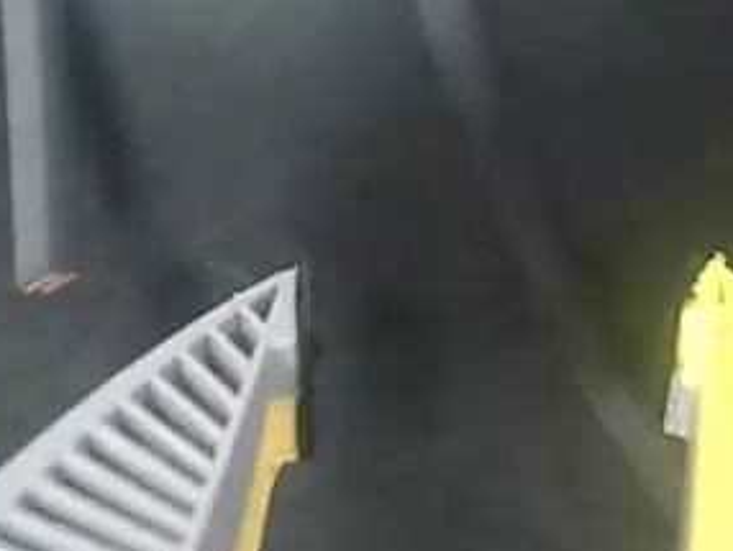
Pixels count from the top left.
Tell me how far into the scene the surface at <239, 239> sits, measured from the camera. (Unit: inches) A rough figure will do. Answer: 5 in
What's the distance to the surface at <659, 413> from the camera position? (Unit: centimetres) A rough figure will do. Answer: 14 cm
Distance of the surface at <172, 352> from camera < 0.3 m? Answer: yes
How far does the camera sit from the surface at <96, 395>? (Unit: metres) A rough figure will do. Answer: 0.11 m
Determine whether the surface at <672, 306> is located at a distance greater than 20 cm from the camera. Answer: no
